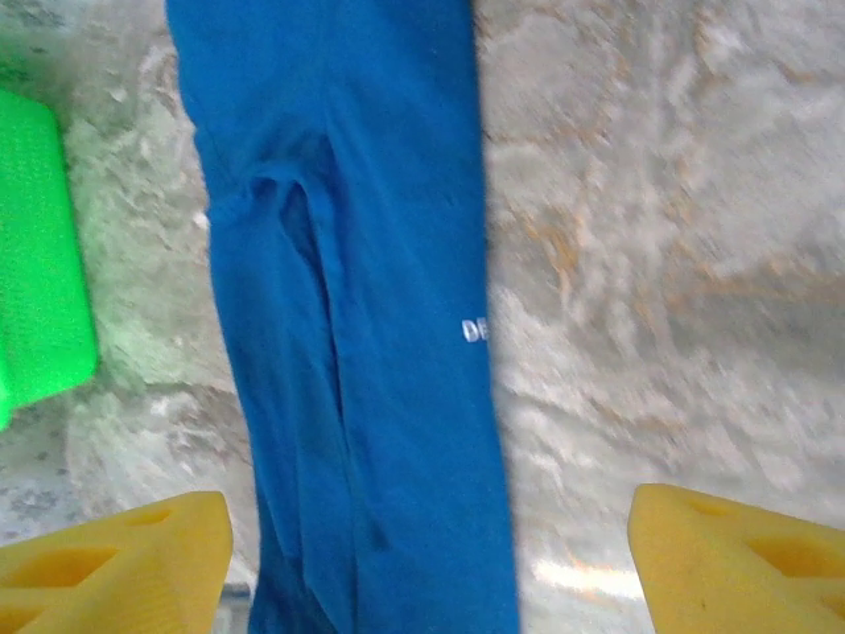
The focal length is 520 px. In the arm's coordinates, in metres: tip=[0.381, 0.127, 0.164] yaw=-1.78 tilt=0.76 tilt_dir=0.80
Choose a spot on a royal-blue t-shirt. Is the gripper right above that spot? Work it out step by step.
Royal-blue t-shirt: at (357, 330)
Going straight down, the gripper lands at: (656, 381)
Gap right in the image ≈ -0.163 m
Gap up in the image ≈ 0.016 m
Image right, in the arm's axes = (cos(yaw), sin(yaw)) = (cos(-1.78), sin(-1.78)) = (-0.208, -0.978)
Image up, in the arm's axes = (-sin(yaw), cos(yaw)) = (0.978, -0.208)
Move = gap right × image right + gap up × image up = -0.163 × (-0.208, -0.978) + 0.016 × (0.978, -0.208) = (0.050, 0.156) m
Target = tip + move = (0.381, 0.127) + (0.050, 0.156) = (0.431, 0.283) m
Length of the move = √(0.050² + 0.156²) = 0.164 m
Lined up (within 0.02 m)? 0.164 ≥ 0.02, so no
